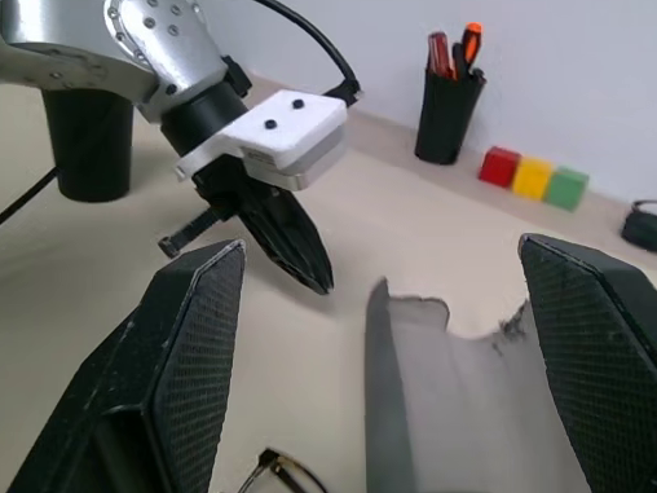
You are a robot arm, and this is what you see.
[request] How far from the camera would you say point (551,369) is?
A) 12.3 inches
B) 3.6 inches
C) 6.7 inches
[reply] B) 3.6 inches
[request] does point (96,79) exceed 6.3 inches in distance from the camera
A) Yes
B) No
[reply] A) Yes
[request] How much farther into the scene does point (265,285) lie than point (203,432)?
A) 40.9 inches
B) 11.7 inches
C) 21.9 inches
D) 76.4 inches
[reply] B) 11.7 inches
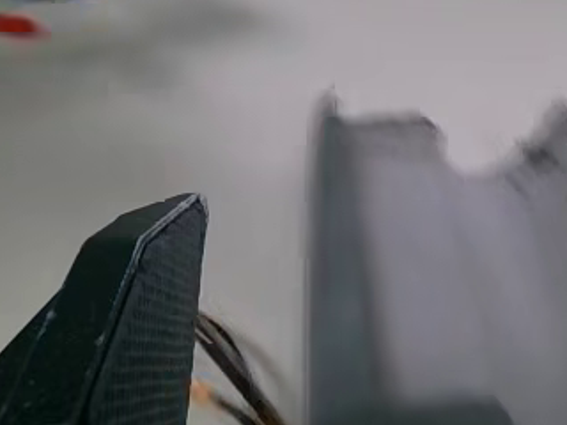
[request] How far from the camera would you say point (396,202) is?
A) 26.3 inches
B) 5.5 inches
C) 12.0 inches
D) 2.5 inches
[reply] C) 12.0 inches
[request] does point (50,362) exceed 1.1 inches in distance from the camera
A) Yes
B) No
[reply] A) Yes
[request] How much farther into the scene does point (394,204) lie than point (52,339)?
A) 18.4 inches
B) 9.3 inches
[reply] B) 9.3 inches
